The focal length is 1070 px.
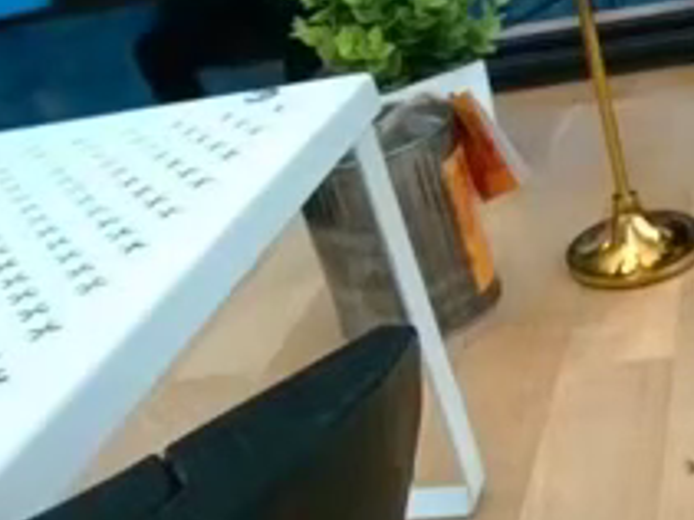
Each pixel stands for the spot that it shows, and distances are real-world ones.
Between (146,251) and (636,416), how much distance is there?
0.725ft

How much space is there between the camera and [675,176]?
566mm

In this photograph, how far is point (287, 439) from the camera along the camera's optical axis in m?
0.081

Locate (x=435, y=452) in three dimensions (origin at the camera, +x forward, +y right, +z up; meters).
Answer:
(0.414, 0.035, -0.073)

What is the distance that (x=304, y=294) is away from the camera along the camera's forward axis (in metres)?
0.575

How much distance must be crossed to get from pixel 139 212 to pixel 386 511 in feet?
0.592

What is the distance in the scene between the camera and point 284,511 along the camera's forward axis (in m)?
0.075

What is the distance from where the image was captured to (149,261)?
0.772 ft

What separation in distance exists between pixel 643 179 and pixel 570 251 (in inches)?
3.72

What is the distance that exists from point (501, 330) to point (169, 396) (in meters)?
0.156

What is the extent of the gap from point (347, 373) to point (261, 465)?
19mm

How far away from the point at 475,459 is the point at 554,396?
0.199 feet

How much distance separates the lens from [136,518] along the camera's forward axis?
0.232 feet

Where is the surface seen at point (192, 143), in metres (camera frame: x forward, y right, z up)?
(0.306, -0.040, 0.032)

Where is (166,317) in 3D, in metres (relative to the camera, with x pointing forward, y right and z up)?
(0.216, -0.033, -0.011)

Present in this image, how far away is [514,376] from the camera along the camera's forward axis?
0.443 meters

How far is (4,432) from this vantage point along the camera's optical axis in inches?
7.28

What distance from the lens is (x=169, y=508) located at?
0.235 feet
